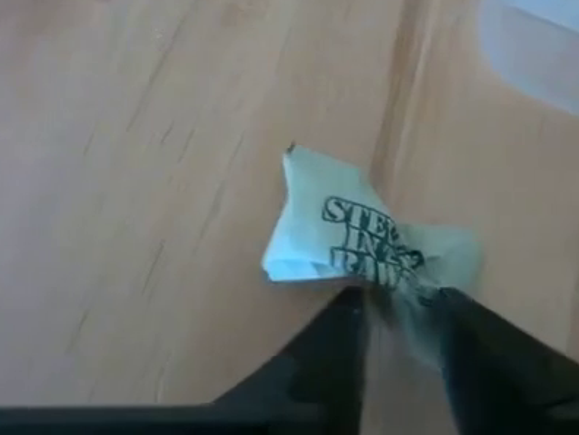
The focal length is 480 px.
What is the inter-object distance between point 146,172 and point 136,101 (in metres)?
0.017

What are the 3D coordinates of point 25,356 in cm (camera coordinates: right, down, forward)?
(-5.3, 2.8, 10.4)

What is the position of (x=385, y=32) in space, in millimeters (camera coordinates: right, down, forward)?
(24, -46, 115)

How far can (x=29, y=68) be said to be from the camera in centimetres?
11.5

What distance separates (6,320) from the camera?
0.105m

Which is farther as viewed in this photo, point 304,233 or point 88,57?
point 88,57

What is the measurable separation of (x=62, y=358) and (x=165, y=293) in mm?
24

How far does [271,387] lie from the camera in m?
0.063

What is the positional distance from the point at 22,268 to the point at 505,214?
4.19 inches

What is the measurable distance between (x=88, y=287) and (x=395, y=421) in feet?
0.233

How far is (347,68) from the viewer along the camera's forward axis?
114mm

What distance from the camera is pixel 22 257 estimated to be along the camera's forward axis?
10.7 cm

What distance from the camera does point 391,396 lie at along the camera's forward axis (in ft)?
0.327

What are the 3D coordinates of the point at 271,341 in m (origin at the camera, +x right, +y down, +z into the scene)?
(-0.004, 0.027, 0.103)

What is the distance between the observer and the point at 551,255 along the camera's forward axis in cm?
10.4

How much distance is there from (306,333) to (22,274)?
64 mm

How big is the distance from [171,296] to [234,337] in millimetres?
16

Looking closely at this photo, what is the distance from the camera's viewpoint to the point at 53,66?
115 millimetres

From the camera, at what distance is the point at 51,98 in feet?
0.372
